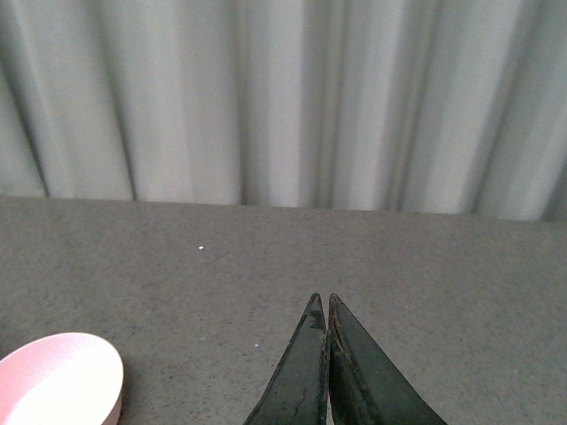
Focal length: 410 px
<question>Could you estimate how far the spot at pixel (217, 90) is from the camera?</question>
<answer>Approximately 569mm.</answer>
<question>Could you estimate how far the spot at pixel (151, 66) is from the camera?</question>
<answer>Approximately 550mm.</answer>
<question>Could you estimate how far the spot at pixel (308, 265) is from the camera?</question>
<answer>Approximately 548mm.</answer>
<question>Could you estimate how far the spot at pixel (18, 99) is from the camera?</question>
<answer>Approximately 601mm.</answer>
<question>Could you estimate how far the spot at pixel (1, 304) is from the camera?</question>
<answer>Approximately 481mm.</answer>
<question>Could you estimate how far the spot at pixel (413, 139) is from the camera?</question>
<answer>Approximately 642mm.</answer>
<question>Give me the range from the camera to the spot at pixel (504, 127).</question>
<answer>Approximately 625mm.</answer>
